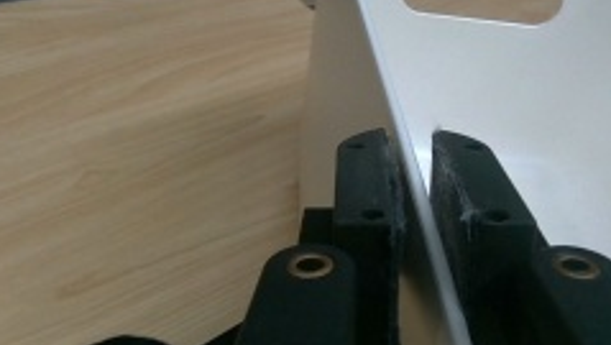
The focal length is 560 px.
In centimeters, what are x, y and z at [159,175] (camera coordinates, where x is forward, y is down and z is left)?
(29.3, 0.1, 7.4)

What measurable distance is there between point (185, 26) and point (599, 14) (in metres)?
0.27

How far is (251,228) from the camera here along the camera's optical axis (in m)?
0.27

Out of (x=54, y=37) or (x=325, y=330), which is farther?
(x=54, y=37)

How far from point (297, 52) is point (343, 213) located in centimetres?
33.1

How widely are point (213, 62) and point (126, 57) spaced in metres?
0.05

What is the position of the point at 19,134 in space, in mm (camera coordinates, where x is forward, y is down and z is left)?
(304, -20, 149)

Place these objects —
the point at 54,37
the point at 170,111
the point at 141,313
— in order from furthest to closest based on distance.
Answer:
1. the point at 54,37
2. the point at 170,111
3. the point at 141,313

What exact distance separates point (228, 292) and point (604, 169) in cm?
20.2

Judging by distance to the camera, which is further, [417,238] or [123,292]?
[123,292]

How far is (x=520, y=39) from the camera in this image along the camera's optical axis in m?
0.28

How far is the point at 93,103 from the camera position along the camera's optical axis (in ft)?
1.08

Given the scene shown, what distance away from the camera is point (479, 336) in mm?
77

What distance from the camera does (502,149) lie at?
0.30 meters

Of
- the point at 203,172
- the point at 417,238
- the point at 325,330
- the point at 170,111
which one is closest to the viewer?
the point at 325,330

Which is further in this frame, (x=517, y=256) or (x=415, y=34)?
(x=415, y=34)

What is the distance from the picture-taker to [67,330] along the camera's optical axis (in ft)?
0.74

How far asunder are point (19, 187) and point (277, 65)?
177 millimetres

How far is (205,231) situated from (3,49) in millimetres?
195

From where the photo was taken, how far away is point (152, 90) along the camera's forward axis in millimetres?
345

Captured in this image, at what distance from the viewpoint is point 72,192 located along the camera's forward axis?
27.8cm

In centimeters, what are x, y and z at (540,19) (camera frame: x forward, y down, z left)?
(49.5, -14.3, -21.9)

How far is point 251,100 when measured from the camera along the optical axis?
0.35 meters
